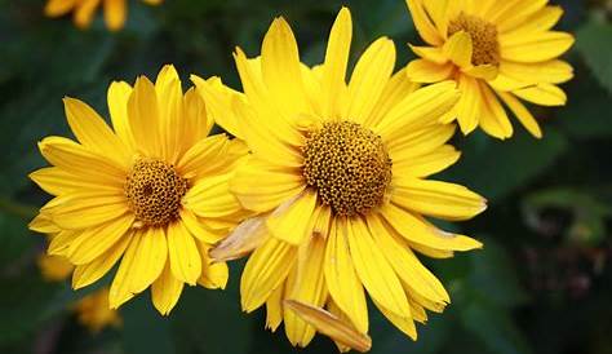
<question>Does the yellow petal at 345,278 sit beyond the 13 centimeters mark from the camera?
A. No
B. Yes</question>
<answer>B</answer>
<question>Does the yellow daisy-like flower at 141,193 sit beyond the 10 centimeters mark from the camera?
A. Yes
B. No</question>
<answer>A</answer>
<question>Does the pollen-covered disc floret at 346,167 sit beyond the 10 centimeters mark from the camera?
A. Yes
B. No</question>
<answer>A</answer>
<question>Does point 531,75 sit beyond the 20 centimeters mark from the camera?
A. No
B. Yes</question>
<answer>B</answer>
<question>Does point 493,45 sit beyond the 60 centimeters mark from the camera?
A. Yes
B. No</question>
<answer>B</answer>
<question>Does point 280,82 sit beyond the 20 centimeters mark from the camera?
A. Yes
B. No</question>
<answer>A</answer>
